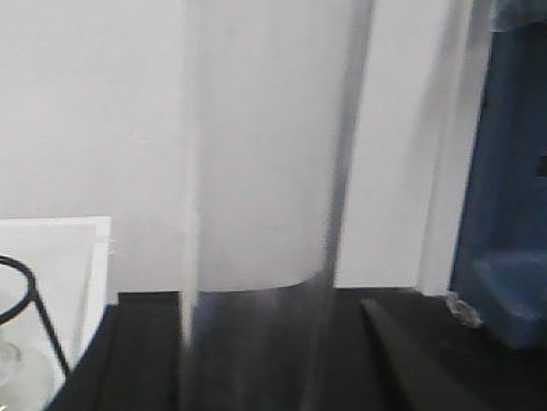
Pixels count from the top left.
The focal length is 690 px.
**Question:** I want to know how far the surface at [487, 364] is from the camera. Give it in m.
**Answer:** 0.600

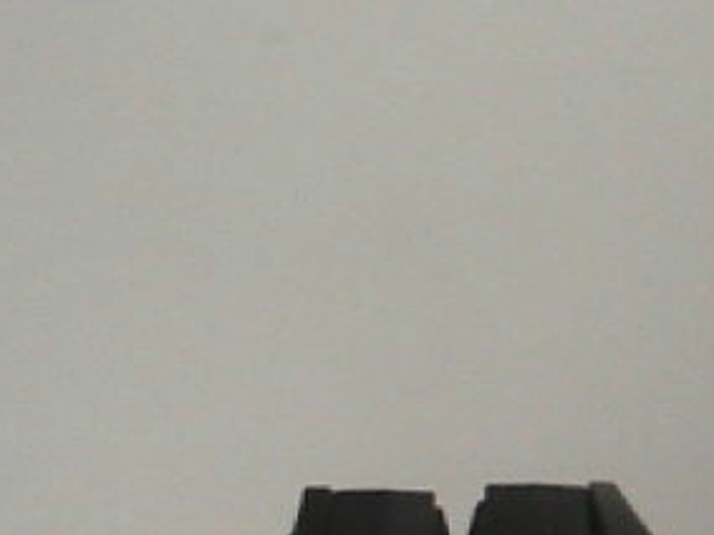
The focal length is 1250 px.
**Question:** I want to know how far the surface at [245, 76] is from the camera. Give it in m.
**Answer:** 0.831

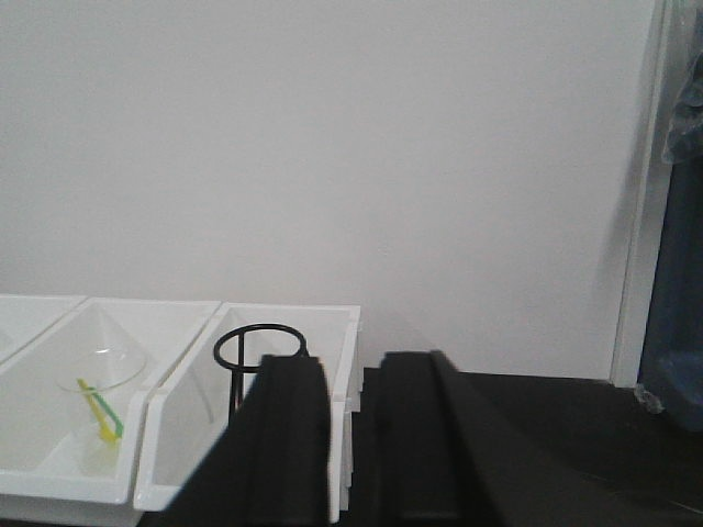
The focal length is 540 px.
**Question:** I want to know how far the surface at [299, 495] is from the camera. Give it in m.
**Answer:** 0.071

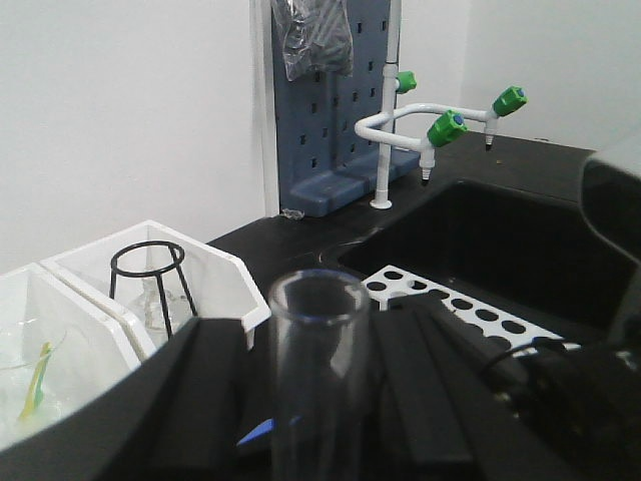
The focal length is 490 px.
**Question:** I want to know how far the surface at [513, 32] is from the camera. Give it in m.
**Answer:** 1.417

